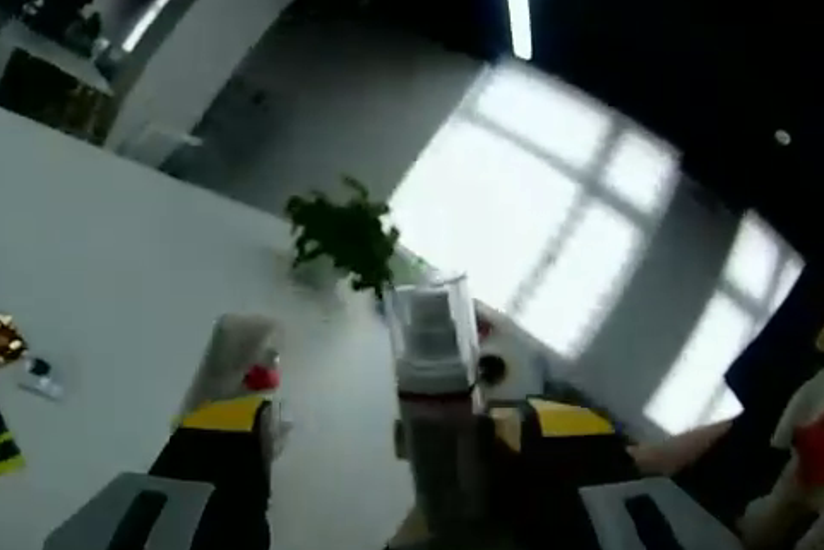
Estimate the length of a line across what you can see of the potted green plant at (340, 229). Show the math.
Actual size ~ 35.9 cm
Edge pixels: (287, 211), (394, 248)
Size in pixels = sqrt((394 - 287)**2 + (248 - 211)**2) = 113 px
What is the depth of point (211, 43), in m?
2.34
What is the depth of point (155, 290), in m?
0.50
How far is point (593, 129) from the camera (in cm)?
239.3
